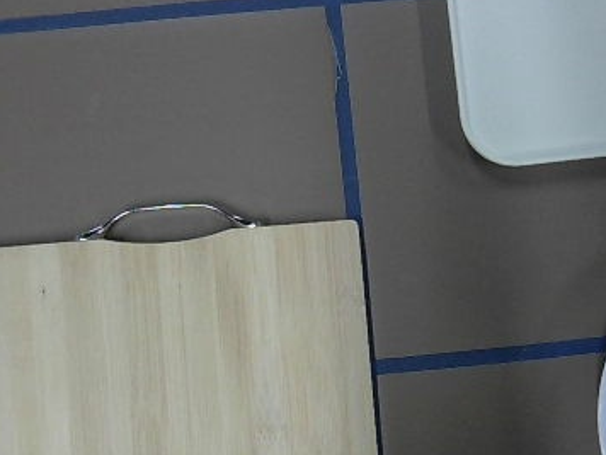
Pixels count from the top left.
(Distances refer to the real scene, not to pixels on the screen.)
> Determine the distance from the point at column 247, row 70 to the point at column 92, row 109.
around 10.2 cm
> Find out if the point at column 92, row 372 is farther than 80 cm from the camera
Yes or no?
no
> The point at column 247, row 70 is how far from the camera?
around 52.1 cm
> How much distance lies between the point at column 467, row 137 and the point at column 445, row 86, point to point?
around 3.7 cm
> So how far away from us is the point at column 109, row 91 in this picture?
around 52.4 cm
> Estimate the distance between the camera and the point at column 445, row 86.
around 51.3 cm
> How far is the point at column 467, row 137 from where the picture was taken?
around 50.6 cm
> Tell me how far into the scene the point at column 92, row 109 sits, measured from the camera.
around 52.3 cm
